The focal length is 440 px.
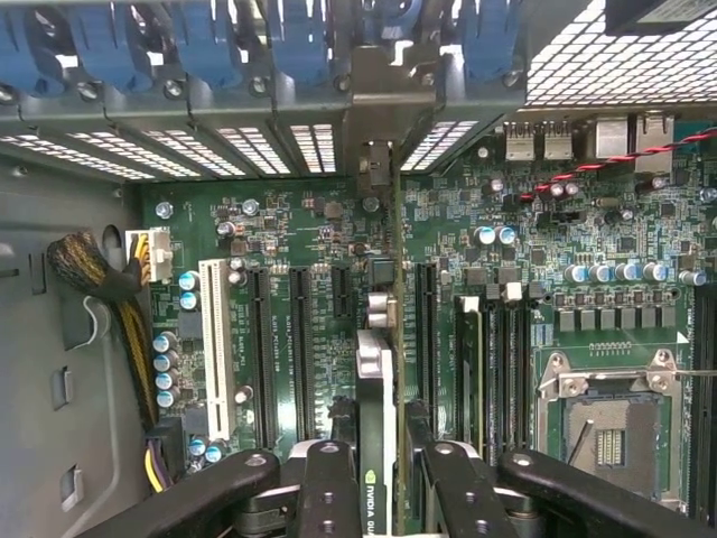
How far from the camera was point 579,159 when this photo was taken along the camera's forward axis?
0.205m

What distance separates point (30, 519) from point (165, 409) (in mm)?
77

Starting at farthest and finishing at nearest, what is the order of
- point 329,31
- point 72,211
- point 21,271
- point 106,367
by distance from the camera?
point 106,367 > point 72,211 > point 21,271 > point 329,31

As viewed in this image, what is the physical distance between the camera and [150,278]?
0.194 m

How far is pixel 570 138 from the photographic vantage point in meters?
0.201

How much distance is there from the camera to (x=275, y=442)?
22.2 cm

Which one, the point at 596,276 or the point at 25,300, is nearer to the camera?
the point at 25,300

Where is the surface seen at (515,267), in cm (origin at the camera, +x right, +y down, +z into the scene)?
(7.9, -0.4, 22.0)

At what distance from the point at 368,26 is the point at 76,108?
72mm

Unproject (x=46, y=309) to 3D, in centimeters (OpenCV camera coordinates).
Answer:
(-10.9, 1.2, 15.3)

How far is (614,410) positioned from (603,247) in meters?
0.085

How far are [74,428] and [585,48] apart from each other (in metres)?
0.217

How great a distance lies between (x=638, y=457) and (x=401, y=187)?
18.7 cm

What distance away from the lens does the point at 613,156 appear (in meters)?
0.190

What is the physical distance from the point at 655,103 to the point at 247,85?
0.169 metres

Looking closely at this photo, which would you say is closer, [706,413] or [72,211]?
[72,211]

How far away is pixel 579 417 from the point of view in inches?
8.87

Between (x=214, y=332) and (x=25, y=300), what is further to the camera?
(x=214, y=332)

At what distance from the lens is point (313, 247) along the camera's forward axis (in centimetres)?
21.8

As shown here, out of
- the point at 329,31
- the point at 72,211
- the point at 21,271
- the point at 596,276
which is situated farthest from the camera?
the point at 596,276

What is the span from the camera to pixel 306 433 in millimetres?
222

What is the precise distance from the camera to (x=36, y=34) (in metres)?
0.093

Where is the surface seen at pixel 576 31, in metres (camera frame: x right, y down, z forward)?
(0.057, -0.063, 0.114)
